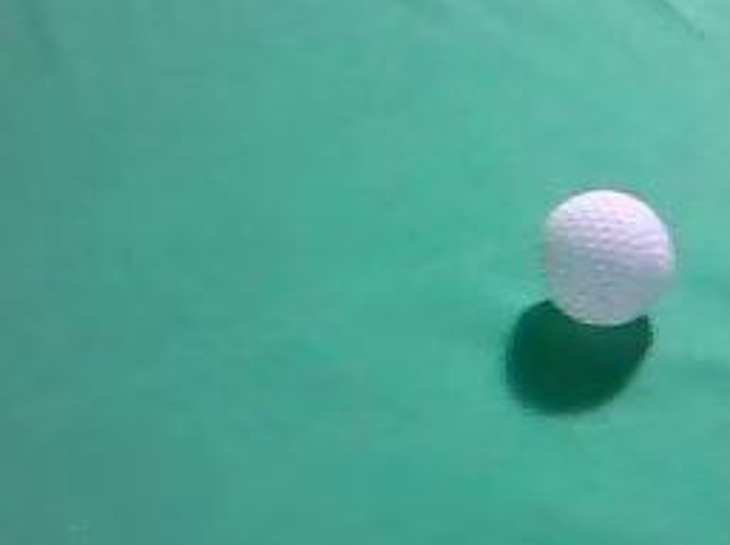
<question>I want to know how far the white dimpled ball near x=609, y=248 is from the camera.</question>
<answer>Maybe 39.3 centimetres.</answer>
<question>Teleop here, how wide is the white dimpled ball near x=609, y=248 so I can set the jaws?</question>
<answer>Just about 3.7 centimetres.</answer>
